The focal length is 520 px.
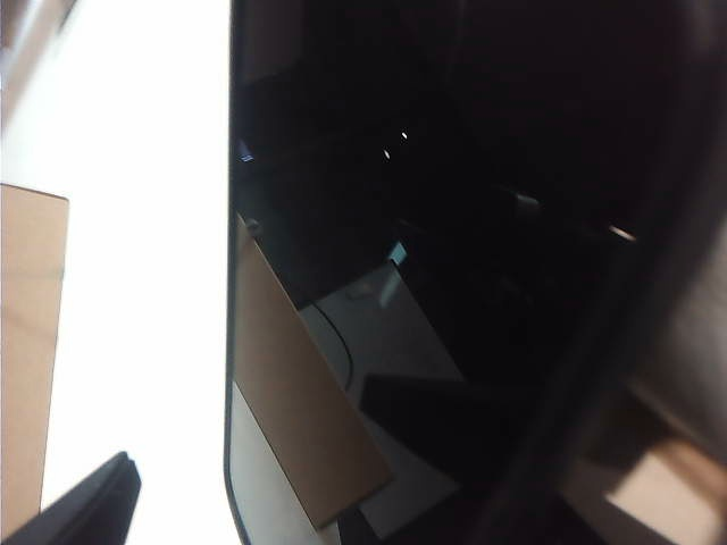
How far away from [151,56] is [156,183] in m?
0.09

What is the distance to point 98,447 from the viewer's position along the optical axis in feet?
0.89

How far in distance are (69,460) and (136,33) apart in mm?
267

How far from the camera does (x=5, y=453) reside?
320mm

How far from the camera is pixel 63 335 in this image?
0.35 meters

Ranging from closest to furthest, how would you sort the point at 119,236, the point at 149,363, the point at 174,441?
the point at 174,441 < the point at 149,363 < the point at 119,236

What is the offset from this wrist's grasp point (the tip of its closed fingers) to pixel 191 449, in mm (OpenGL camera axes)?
(-61, -33, -108)

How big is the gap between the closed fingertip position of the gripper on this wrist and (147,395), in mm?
173

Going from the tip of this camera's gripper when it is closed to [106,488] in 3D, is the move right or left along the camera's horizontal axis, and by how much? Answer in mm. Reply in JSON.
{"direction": "left", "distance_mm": 34}

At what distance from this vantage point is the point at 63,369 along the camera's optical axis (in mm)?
334

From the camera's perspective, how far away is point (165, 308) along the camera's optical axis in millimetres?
242

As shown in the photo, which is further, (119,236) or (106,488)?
(119,236)

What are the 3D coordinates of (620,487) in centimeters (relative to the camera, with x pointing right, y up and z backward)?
(4.5, -3.9, -9.2)

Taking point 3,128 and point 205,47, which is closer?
point 205,47

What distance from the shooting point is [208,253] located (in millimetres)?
220

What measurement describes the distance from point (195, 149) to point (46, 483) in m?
0.24

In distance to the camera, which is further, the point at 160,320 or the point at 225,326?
the point at 160,320

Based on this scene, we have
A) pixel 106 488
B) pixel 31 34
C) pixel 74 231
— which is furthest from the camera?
pixel 31 34

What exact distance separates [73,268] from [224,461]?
0.777ft

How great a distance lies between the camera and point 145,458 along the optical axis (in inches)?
9.05

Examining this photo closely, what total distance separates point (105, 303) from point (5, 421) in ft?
0.37

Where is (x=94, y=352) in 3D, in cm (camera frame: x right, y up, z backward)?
(-15.8, -4.7, -29.8)

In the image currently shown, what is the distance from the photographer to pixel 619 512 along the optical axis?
9.2 centimetres

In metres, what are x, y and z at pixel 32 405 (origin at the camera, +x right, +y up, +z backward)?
(-0.220, -0.088, -0.338)

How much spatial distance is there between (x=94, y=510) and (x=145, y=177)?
0.775 ft

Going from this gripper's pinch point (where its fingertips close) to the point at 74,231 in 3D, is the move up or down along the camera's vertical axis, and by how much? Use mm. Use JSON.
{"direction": "up", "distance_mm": 65}

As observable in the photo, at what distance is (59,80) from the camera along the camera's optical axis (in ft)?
1.56
